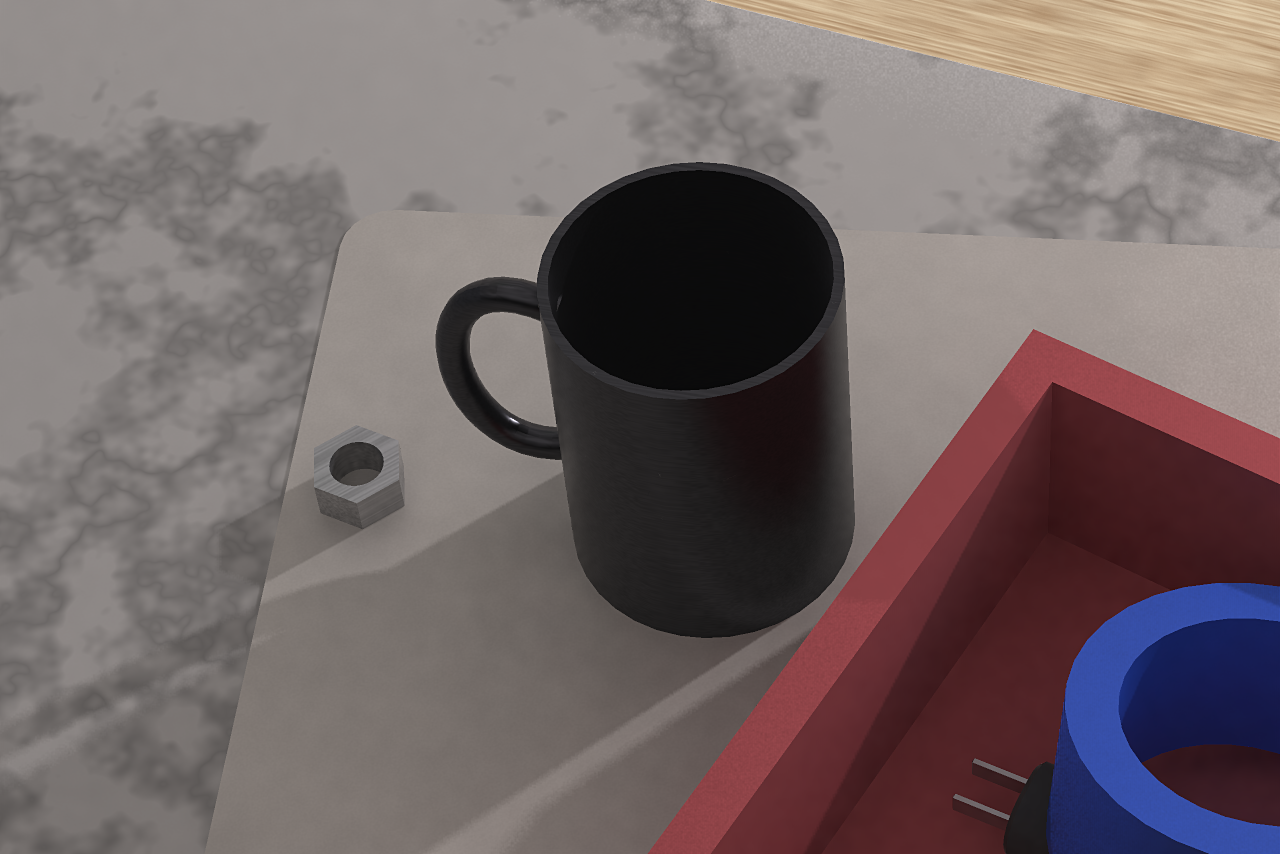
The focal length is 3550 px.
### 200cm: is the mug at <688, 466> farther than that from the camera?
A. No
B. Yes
A

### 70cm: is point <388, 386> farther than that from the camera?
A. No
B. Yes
B

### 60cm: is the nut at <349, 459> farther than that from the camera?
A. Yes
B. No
A

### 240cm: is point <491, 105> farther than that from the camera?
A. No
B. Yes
A

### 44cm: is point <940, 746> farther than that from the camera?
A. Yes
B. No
A

